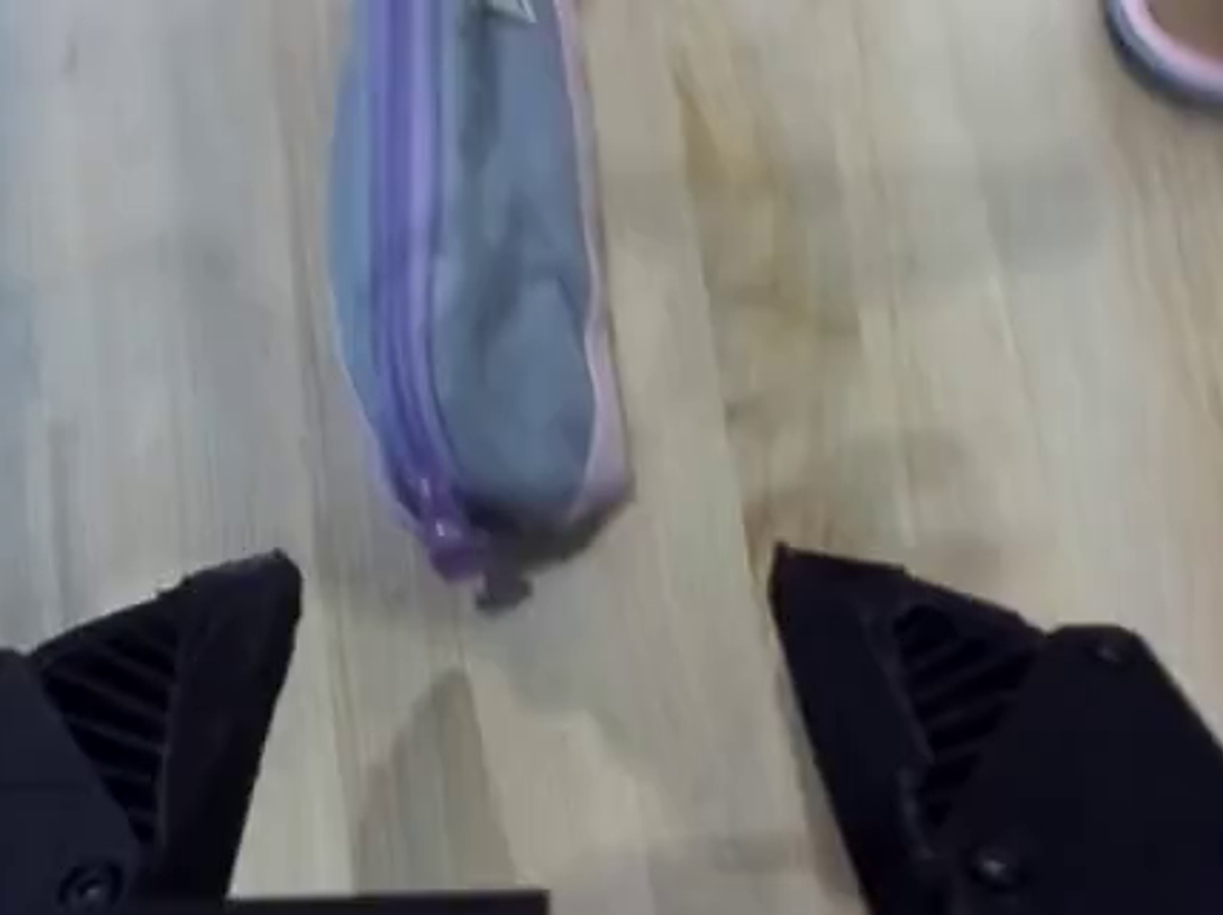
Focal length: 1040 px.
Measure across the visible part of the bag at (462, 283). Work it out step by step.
Physical span ≈ 7.1 cm
Opposite edges: (335, 297), (599, 269)
Span in pixels = √((599 − 335)² + (297 − 269)²) = 265 px
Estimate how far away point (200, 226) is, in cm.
36.3
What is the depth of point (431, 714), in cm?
32.8
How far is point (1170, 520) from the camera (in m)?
0.312
